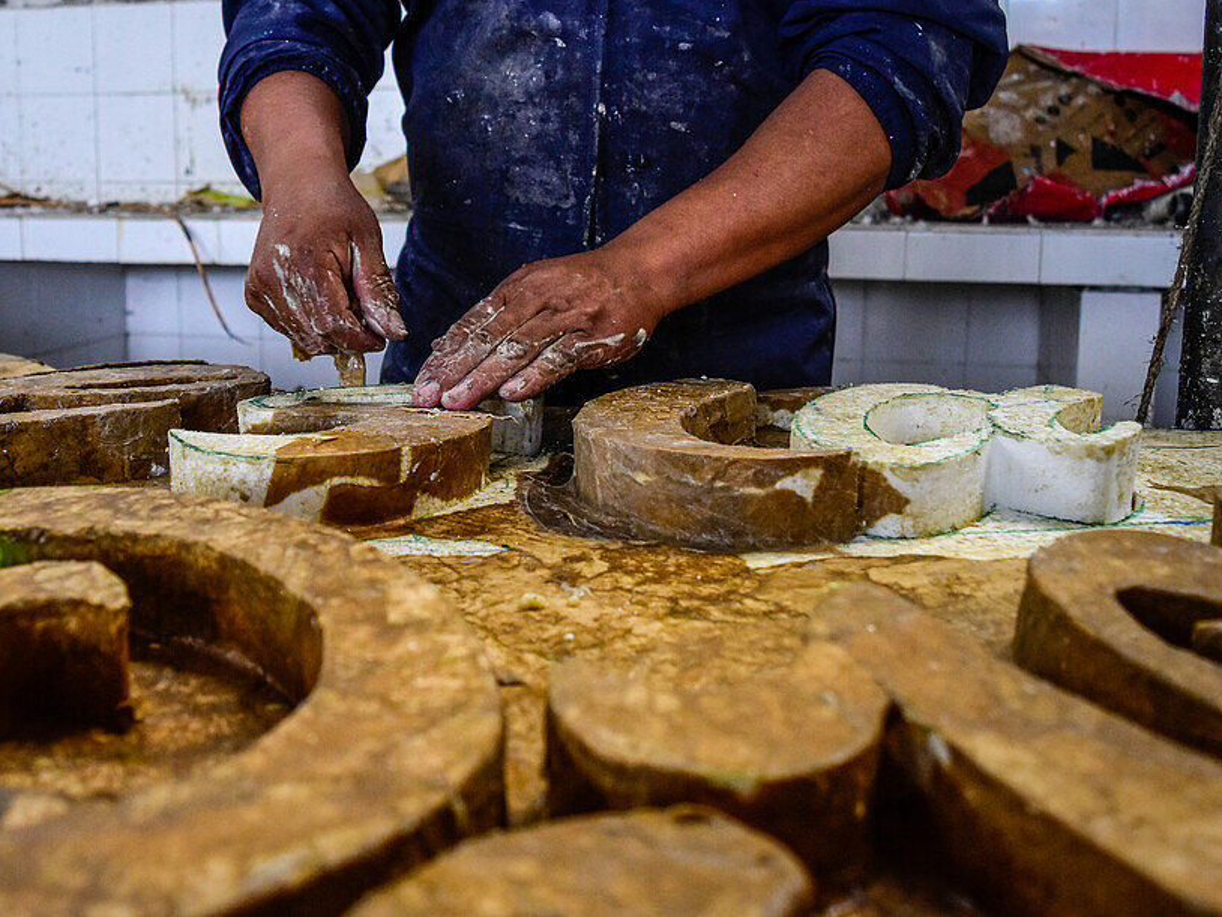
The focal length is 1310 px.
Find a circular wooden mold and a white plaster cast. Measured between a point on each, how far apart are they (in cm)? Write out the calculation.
Circular wooden mold: pixel (48, 428), depth ~ 78.4 cm
White plaster cast: pixel (975, 453), depth ~ 71.7 cm
Difference in the image plane ~ 52.5 cm
Depth difference = 78.4 - 71.7 = 6.7 cm
Total distance = sqrt(difference in the image plane**2 + depth difference**2) = sqrt(52.5**2 + 6.7**2) = 52.9 cm
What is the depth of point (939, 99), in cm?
91.3
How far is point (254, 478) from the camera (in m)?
0.719
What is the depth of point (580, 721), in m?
0.443
